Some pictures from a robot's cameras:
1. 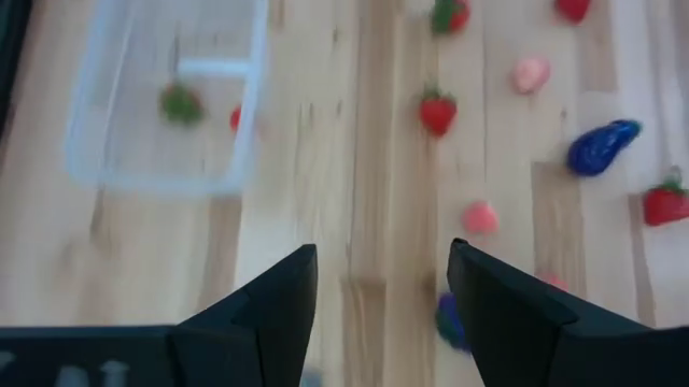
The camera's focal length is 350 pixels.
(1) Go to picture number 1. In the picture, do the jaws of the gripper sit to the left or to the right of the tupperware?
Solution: right
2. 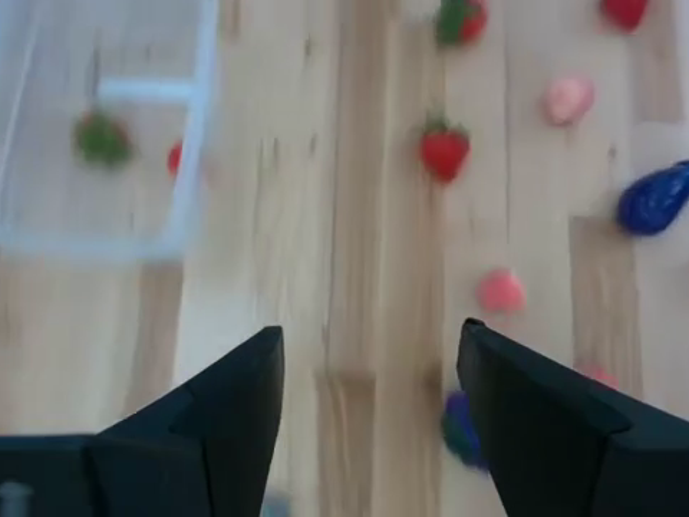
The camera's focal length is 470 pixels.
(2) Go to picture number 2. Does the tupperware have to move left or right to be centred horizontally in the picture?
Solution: right
